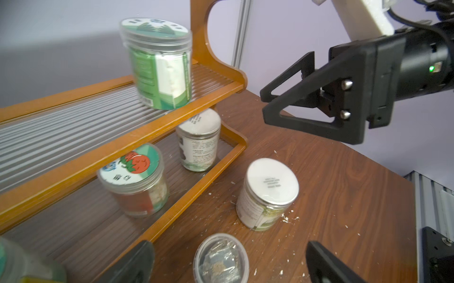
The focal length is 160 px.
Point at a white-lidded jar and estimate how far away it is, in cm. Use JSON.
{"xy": [197, 132], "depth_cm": 27.0}
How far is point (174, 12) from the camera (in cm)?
43.0
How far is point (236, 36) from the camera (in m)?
0.642
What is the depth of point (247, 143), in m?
0.403
